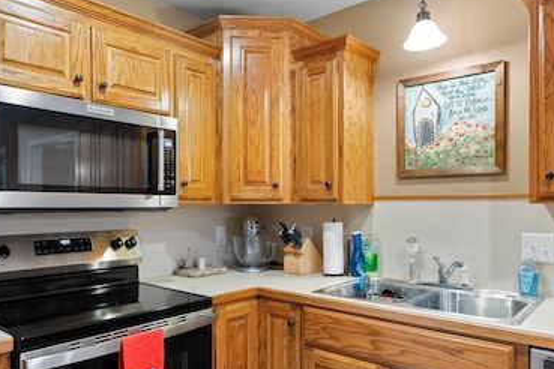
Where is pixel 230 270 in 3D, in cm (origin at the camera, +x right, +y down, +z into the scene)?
(-29, 53, 272)

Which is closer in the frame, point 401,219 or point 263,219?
point 401,219

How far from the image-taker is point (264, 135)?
97.5 inches

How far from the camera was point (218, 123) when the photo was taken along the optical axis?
2.48 metres

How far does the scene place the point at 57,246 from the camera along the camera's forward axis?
79.3 inches

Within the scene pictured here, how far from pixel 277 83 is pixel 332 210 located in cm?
82

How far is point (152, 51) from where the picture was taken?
2197 mm

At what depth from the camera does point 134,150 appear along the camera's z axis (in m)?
2.01

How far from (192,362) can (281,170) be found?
43.1 inches

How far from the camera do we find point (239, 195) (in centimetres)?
245

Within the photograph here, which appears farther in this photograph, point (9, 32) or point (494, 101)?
point (494, 101)

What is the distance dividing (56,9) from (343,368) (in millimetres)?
1912

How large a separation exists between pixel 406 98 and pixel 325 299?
1.20 metres

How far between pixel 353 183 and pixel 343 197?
0.12m

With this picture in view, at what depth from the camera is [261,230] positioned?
9.82ft

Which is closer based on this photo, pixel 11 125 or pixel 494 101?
pixel 11 125

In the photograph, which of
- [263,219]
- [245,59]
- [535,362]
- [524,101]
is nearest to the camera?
[535,362]

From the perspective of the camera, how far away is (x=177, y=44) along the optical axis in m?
2.31

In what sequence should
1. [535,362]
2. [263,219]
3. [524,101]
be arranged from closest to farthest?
1. [535,362]
2. [524,101]
3. [263,219]

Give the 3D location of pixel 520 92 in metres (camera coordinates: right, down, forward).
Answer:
(1.11, -0.42, 2.09)

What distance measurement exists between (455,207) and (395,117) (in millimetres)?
594

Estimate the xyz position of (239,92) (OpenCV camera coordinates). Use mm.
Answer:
(-207, -499, 2474)

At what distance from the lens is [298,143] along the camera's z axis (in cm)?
253
